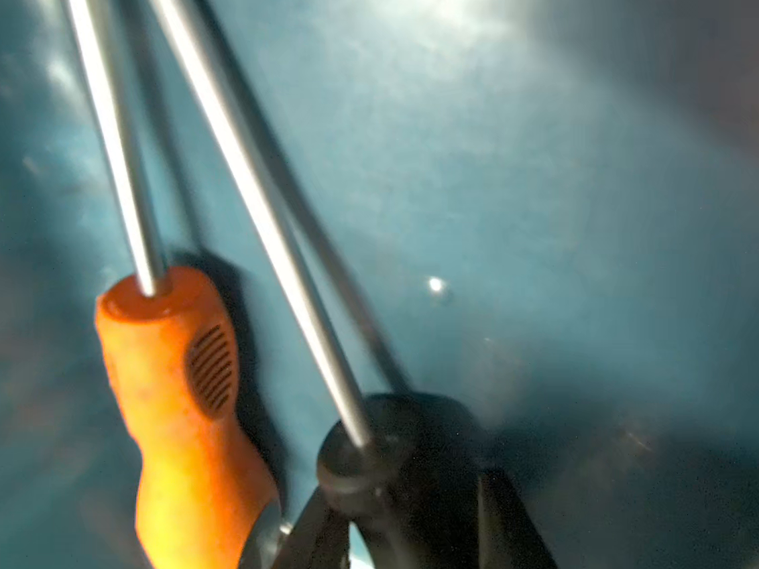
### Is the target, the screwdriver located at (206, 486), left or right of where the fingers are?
That's left.

